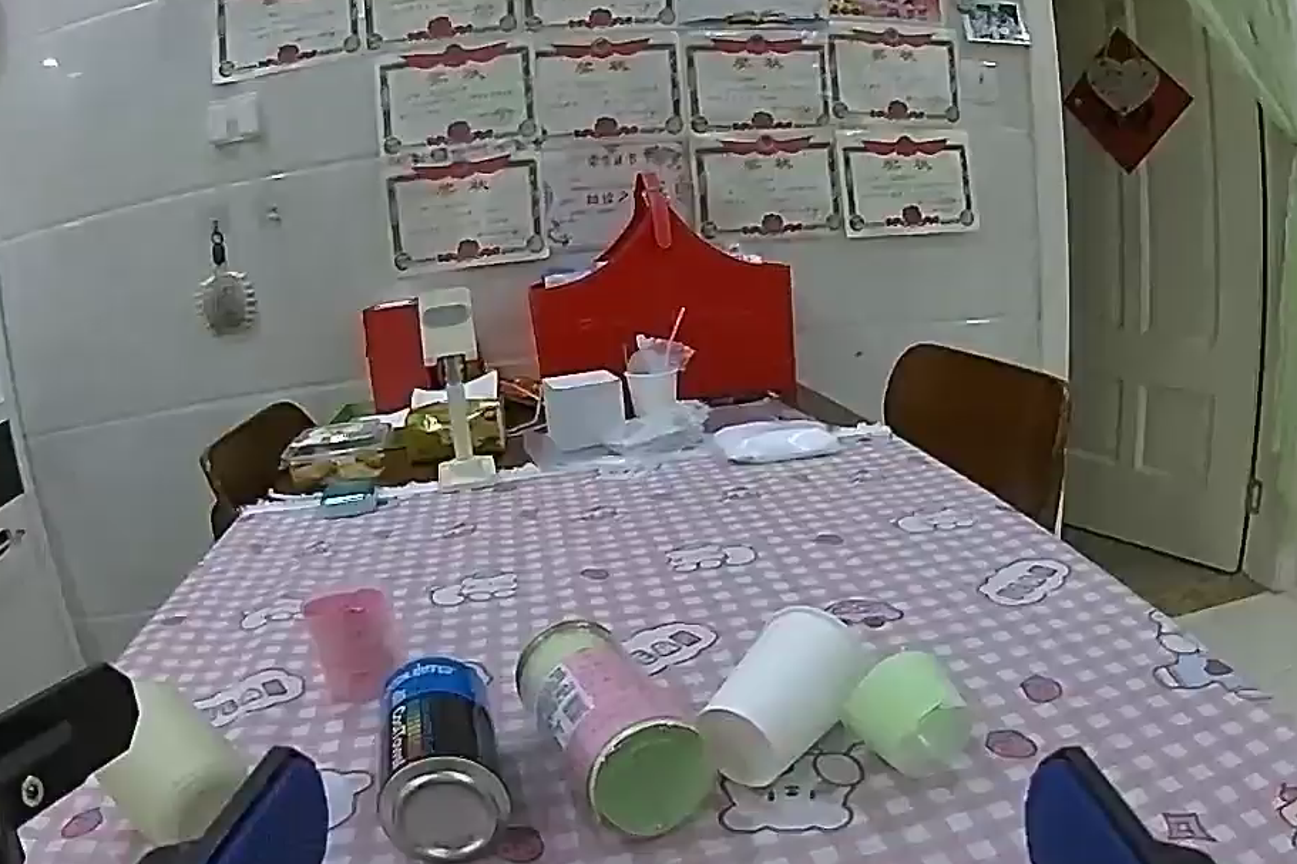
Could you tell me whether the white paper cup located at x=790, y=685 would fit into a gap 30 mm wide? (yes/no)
no
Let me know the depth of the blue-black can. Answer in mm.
387 mm
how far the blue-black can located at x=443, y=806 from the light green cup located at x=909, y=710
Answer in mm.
234 mm
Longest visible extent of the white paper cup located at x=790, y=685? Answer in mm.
105 mm
